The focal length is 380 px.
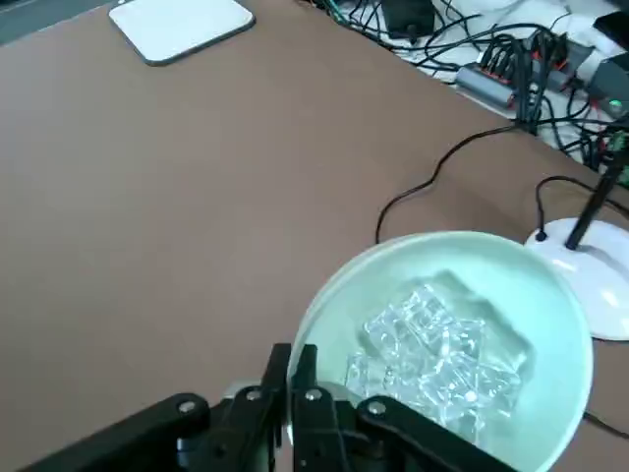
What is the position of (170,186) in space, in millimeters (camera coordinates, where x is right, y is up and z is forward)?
(-205, 77, 535)

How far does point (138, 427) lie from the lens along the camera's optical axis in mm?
94

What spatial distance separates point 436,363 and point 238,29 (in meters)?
0.786

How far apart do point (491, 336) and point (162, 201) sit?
18.01 inches

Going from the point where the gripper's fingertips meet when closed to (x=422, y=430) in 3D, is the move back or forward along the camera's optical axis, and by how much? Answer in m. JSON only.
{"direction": "back", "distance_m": 0.063}

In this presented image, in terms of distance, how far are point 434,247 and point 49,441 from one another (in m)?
0.402

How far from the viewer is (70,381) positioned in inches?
15.31

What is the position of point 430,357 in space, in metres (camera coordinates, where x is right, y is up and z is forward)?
(0.058, -0.059, 0.192)

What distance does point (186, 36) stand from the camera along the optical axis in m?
0.767

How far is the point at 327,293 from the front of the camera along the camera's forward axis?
160mm

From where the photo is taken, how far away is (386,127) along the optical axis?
560mm

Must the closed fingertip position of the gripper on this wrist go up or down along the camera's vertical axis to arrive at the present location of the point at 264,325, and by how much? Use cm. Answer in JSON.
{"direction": "down", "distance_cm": 3.8}

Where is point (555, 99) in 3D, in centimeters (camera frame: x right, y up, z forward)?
(35.3, 20.9, 55.6)

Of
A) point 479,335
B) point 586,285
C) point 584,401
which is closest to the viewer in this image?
point 584,401

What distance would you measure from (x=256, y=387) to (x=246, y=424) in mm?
20

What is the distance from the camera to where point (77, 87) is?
2.340 ft

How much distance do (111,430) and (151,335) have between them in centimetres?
34.4

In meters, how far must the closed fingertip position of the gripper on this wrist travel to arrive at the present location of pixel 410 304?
0.069

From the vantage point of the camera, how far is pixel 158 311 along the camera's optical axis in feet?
1.394

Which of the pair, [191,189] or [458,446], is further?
[191,189]

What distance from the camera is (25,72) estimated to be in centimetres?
76.1

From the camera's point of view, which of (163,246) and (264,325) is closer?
(264,325)

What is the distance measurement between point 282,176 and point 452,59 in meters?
0.376

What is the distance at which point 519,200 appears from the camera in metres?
0.462

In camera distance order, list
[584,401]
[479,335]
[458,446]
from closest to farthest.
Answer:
[458,446], [584,401], [479,335]

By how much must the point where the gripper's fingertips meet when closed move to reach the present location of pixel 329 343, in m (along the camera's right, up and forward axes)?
(0.015, 0.002, 0.026)
